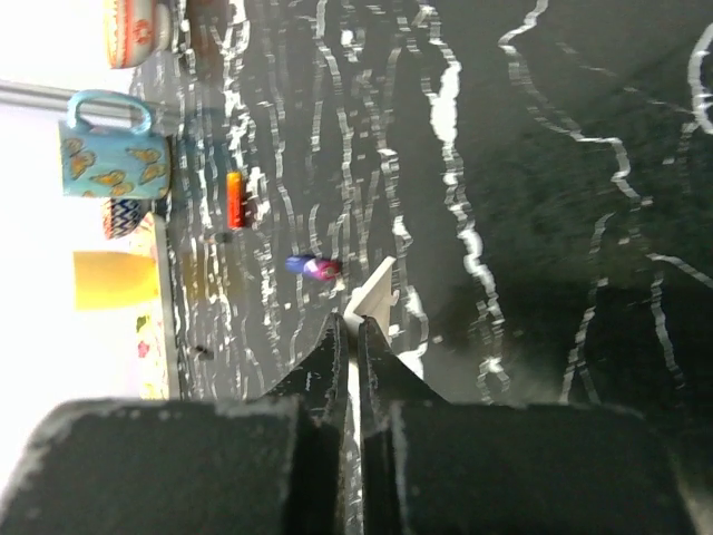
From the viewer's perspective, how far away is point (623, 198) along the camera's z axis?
0.390 ft

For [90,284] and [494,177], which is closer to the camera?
[494,177]

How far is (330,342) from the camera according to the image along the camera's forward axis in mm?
117

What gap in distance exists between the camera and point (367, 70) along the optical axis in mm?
209

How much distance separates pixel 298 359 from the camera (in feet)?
0.930

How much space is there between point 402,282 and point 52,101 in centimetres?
79.9

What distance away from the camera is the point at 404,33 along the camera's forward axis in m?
0.186

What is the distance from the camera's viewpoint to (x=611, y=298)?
12.3cm

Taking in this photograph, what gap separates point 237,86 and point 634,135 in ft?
1.012

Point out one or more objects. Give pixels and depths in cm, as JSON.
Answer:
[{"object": "thin white panel", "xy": [374, 292], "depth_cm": 15.5}]

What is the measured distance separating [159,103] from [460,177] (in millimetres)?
540

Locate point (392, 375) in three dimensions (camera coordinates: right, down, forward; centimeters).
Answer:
(0.7, 2.2, 9.4)

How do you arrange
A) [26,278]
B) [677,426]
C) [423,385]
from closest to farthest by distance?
1. [423,385]
2. [677,426]
3. [26,278]

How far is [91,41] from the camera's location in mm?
630

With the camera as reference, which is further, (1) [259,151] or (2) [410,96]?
(1) [259,151]

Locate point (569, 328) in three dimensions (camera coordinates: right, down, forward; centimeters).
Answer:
(6.4, 1.7, 13.3)

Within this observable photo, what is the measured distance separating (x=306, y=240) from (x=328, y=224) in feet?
0.085

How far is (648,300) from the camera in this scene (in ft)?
0.377
